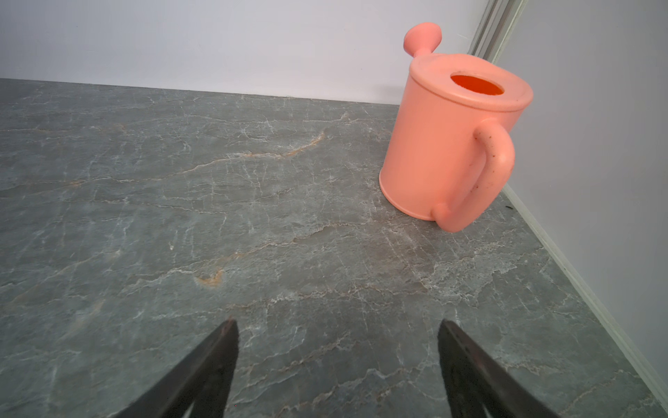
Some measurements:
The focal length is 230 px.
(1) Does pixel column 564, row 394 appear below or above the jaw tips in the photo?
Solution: below
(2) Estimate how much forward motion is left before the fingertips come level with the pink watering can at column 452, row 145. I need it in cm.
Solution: approximately 12.6 cm
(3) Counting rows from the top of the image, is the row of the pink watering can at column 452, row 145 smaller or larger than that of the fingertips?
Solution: smaller
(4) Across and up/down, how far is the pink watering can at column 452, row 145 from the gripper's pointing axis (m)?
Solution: right: 0.092 m; up: 0.043 m
